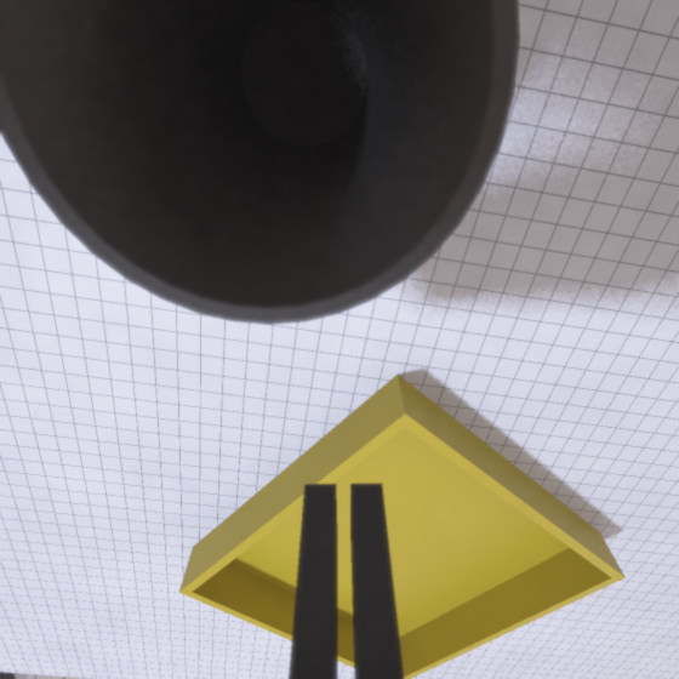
Judging by eye, the cup at (258,138) is 15 centimetres from the camera.
Judging by eye, the surface at (18,302) is 20 centimetres from the camera.
Judging by eye, the surface at (468,580) is 30 centimetres from the camera.
Judging by eye, the tray at (435,535) is 28 centimetres from the camera.
Judging by eye, the surface at (463,549) is 28 centimetres from the camera.
Judging by eye, the surface at (570,416) is 23 centimetres from the camera.
Seen from the camera, the surface at (228,458) lies at a depth of 25 centimetres.
The estimated depth of the surface at (62,371) from the camera is 21 centimetres.
